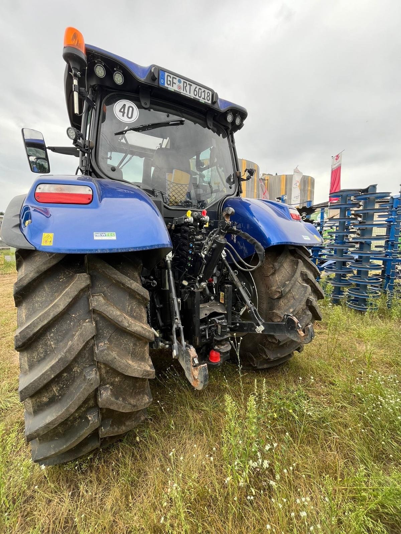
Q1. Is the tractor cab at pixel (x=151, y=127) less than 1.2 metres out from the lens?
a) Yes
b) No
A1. b

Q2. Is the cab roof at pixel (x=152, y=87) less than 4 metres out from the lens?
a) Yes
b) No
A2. a

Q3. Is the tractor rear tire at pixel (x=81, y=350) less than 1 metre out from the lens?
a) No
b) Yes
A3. a

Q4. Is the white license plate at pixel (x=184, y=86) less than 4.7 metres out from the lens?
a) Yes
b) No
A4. a

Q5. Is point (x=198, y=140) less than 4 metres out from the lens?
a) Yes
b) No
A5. a

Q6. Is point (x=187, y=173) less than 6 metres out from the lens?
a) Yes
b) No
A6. a

